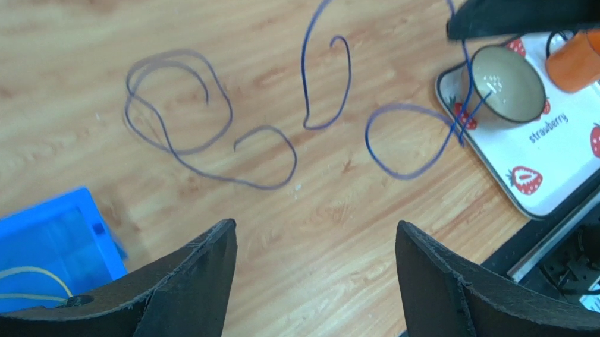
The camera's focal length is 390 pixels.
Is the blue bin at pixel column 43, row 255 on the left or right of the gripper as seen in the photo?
left
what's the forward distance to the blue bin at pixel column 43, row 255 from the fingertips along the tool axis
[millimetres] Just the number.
87
